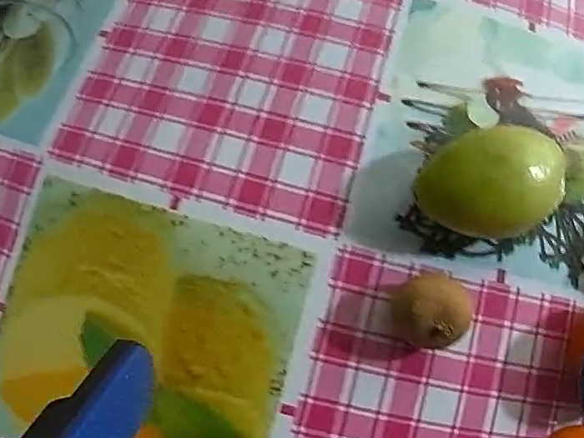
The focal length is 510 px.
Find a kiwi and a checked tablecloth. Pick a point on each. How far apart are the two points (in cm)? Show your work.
Kiwi: pixel (431, 309), depth ≈ 15.8 cm
Checked tablecloth: pixel (221, 57), depth ≈ 20.4 cm
Difference in the image plane ≈ 12.4 cm
Depth difference = 20.4 - 15.8 = 4.6 cm
Straight-line distance = √(difference in the image plane² + depth difference²) = √(12.4² + 4.6²) = 13.2 cm
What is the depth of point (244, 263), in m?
0.18
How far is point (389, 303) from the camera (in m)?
0.18
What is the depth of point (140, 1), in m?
0.21
